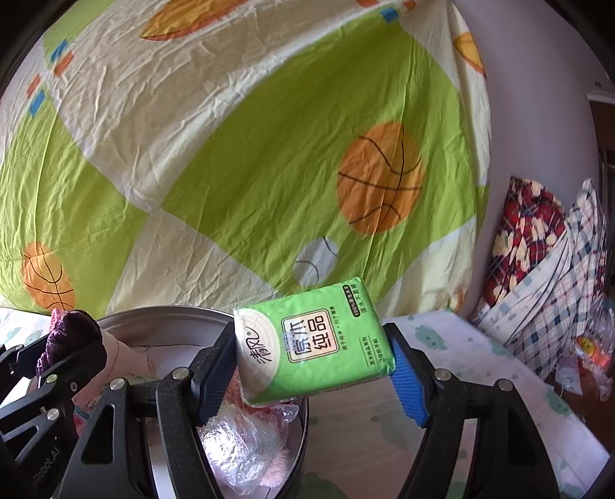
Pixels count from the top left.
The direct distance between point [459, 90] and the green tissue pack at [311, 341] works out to 17 inches.
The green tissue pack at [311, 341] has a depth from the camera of 4 inches.
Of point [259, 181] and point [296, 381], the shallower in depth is point [296, 381].
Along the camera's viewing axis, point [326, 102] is 10 inches out.
